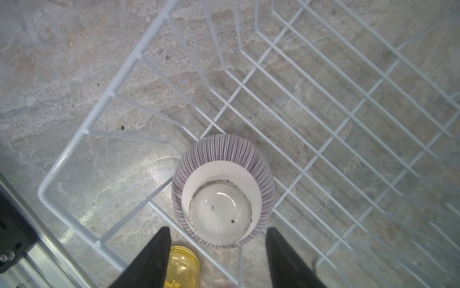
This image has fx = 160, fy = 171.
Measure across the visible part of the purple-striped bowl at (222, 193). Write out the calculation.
Real span ≈ 9.4 cm
Edge pixels: (171, 192), (273, 189)
Apparent span = √((273 - 171)² + (192 - 189)²) = 102 px
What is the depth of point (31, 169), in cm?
22.2
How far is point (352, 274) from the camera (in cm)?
20.5
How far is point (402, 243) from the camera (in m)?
0.200
